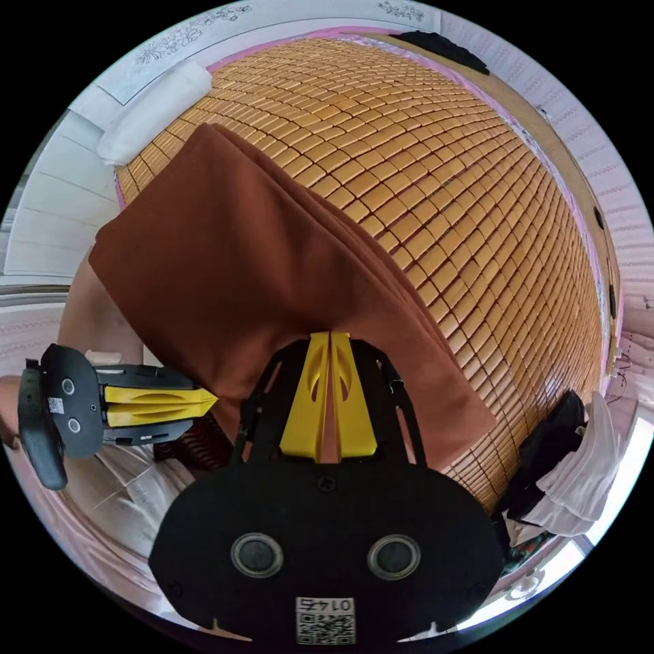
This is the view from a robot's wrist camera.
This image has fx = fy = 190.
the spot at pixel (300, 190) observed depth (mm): 125
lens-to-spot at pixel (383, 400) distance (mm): 75
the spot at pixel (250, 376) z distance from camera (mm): 153
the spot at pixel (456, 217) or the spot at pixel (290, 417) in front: spot at pixel (290, 417)
